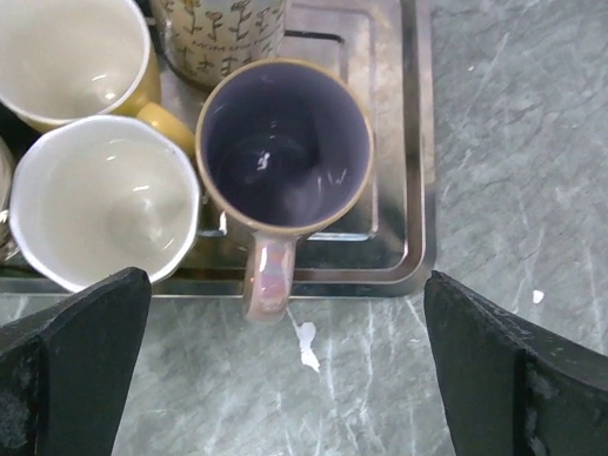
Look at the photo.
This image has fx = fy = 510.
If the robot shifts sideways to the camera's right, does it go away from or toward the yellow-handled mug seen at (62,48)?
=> Away from.
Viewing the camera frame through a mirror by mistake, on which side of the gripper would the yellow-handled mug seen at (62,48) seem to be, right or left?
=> Right.
